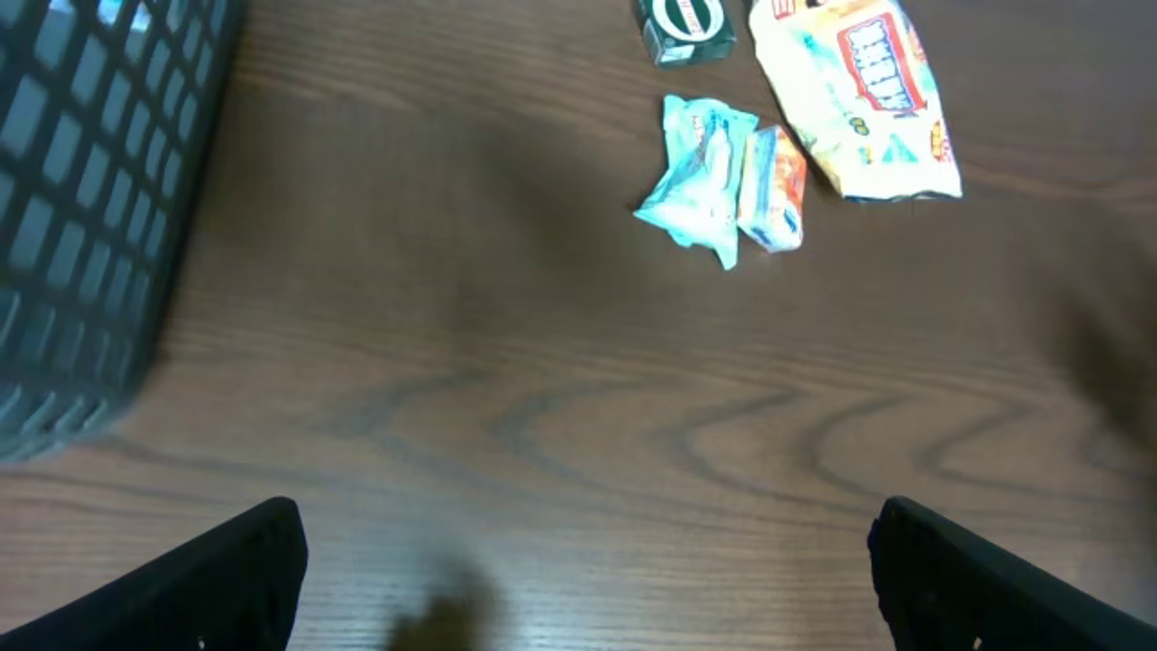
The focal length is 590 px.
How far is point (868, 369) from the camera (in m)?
0.43
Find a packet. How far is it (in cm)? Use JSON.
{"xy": [837, 46], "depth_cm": 45.6}
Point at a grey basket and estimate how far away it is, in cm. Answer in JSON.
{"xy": [114, 66], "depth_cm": 24.9}
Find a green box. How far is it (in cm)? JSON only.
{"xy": [689, 33], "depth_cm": 43.7}
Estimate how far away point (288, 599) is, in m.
0.09
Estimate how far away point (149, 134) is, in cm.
28.5
